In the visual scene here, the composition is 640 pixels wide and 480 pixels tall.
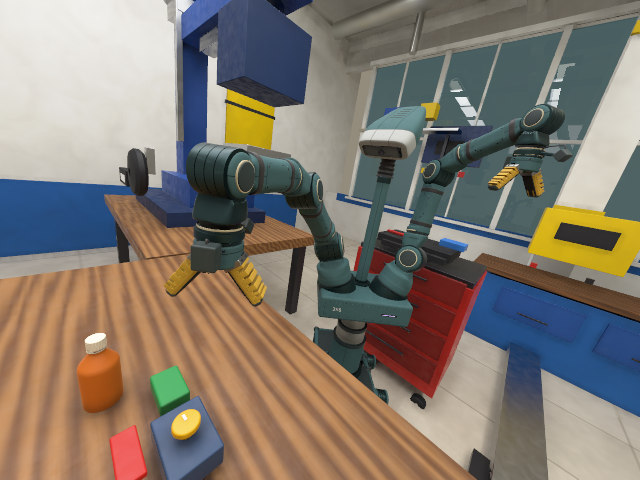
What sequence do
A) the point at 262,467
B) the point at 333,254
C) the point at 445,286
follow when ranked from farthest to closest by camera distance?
the point at 445,286 → the point at 333,254 → the point at 262,467

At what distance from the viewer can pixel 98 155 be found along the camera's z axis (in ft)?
9.101

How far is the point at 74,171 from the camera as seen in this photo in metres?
2.672

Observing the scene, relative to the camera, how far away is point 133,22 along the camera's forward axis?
2.651 meters

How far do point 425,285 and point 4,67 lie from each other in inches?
166.21

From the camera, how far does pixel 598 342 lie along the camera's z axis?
6.073 feet

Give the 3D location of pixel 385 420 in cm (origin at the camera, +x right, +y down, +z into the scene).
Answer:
(16.8, 46.2, 57.7)

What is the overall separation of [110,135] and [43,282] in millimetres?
2850

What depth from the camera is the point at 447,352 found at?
54.29 inches

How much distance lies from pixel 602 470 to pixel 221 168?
2.557 metres

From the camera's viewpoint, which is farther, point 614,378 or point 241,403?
point 614,378

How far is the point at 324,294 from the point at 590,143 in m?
3.371

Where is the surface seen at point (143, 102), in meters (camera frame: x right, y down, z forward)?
(-2.289, -1.783, 2.920)

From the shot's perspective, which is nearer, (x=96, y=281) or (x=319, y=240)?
(x=319, y=240)

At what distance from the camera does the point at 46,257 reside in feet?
8.548

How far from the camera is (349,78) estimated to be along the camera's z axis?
210.73 inches

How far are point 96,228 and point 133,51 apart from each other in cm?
224.2

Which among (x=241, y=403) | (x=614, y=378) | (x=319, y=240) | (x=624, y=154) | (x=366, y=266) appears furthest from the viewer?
(x=624, y=154)

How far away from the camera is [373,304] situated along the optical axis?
2.942 ft

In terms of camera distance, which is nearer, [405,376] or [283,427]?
[283,427]

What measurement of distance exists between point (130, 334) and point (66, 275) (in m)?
0.548

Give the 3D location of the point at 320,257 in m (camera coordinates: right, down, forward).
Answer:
(0.002, 0.071, 0.910)

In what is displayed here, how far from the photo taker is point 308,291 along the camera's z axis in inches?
110.63
